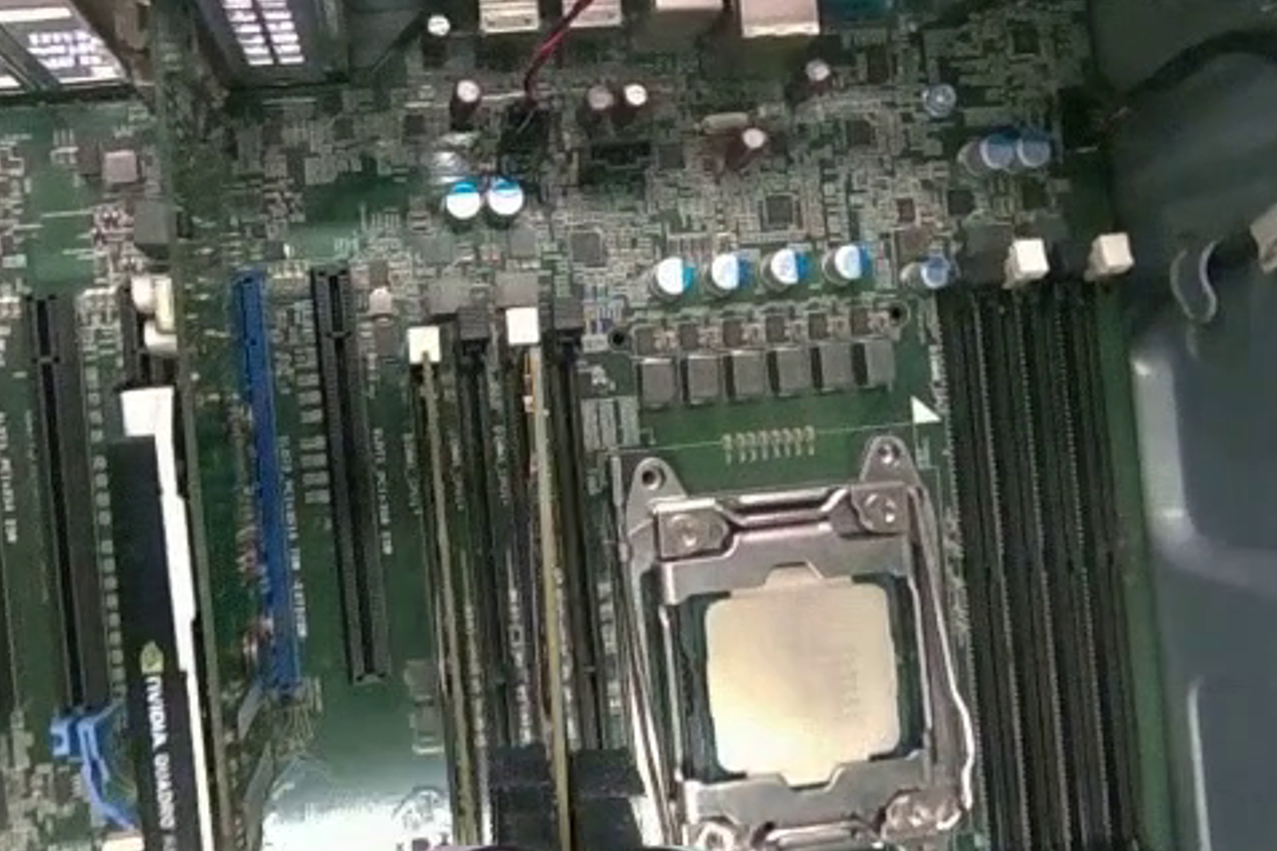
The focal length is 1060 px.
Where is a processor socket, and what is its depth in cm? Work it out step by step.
Location: (799, 656)
Edges: (781, 491), (811, 848)
Span in pixels = √((811 - 781)² + (848 - 491)²) = 358 px
Actual span ≈ 8.1 cm
Depth = focal length · actual span / span in pixels = 1060 · 8.1 / 358 = 24.0 cm
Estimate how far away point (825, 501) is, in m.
0.240
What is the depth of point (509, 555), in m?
0.236
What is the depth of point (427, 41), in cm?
23.3
